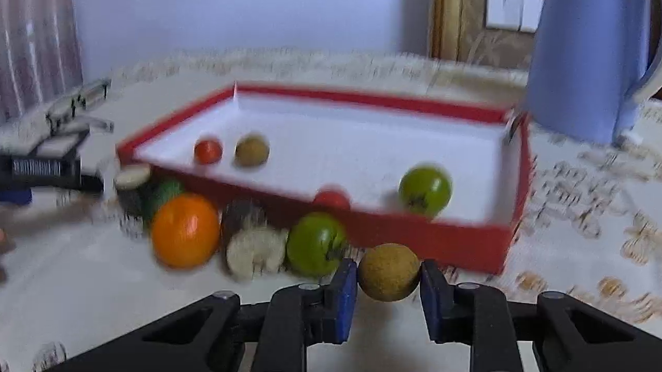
Prompt: please estimate depth for the rough tan round fruit near x=387, y=271
(Unit: centimeters) Roughly is fine.
Response: about 13 centimeters

Prompt: Out of the green fruit near x=315, y=245 and the blue kettle, which one is the farther away?
Response: the blue kettle

Prompt: Test: the green fruit near x=315, y=245 width greater than 5 centimeters? Answer yes or no.
Response: no

